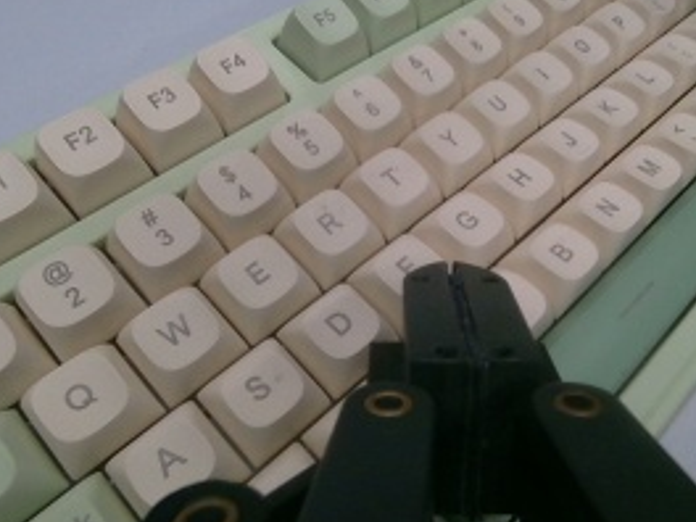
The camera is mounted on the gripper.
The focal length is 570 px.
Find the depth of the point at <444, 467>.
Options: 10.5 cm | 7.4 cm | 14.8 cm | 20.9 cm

7.4 cm

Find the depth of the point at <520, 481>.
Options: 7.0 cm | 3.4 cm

7.0 cm

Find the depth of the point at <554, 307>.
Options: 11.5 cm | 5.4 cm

11.5 cm

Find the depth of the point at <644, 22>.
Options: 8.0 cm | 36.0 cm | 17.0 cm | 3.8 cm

17.0 cm

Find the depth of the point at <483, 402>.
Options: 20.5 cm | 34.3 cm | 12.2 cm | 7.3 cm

7.3 cm

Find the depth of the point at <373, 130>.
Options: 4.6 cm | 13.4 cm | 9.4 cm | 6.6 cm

13.4 cm

